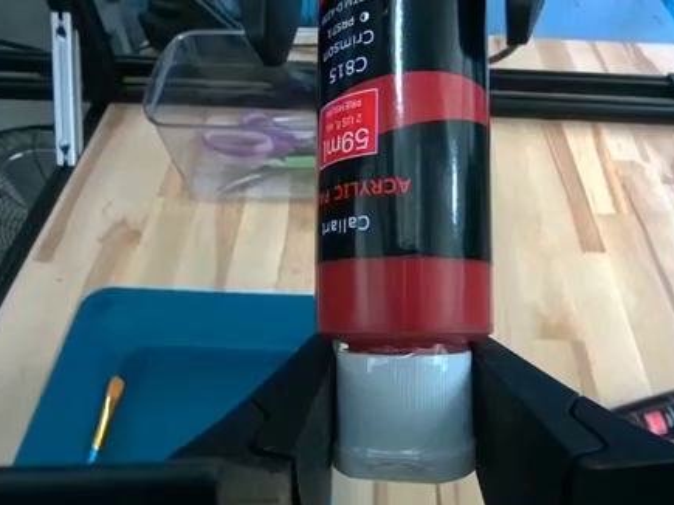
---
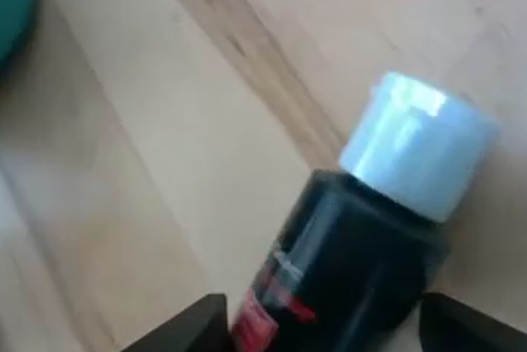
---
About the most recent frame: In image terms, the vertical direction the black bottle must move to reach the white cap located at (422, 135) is up.
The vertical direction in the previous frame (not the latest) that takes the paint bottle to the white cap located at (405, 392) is down.
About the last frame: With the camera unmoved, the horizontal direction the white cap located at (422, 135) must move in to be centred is left.
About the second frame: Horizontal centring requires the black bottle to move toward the left.
